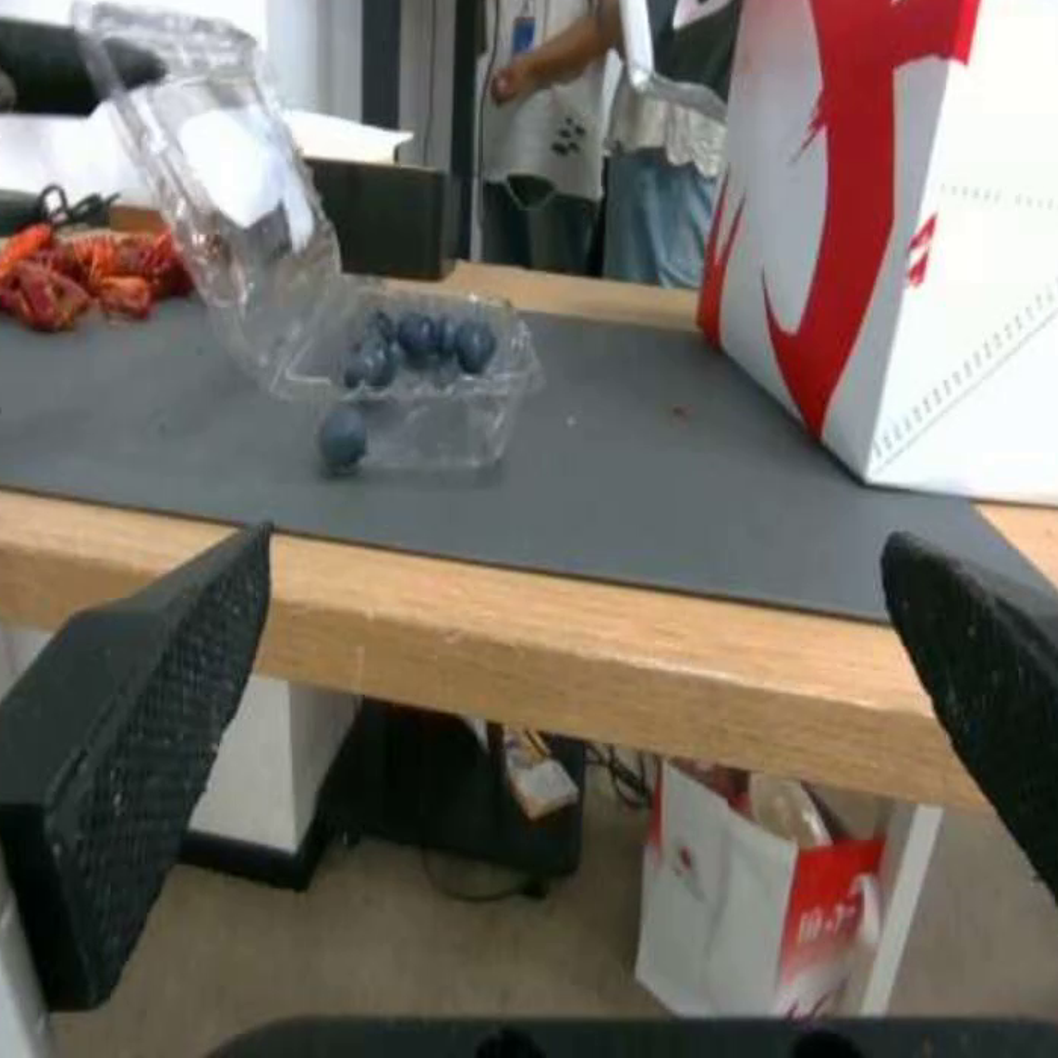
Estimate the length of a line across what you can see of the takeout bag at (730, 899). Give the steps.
Physical span ~ 29.8 cm
Edges: (644, 881), (877, 930)
Span in pixels = sqrt((877 - 644)**2 + (930 - 881)**2) = 238 px
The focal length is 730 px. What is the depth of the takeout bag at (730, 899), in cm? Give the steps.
Depth = focal length * physical span / span in pixels = 730 * 29.8 / 238 = 91.4 cm
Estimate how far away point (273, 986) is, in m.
1.03
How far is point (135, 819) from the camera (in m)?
0.08
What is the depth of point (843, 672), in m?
0.20
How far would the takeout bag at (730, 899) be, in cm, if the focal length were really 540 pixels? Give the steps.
Depth = focal length * physical span / span in pixels = 540 * 29.8 / 238 = 67.6 cm
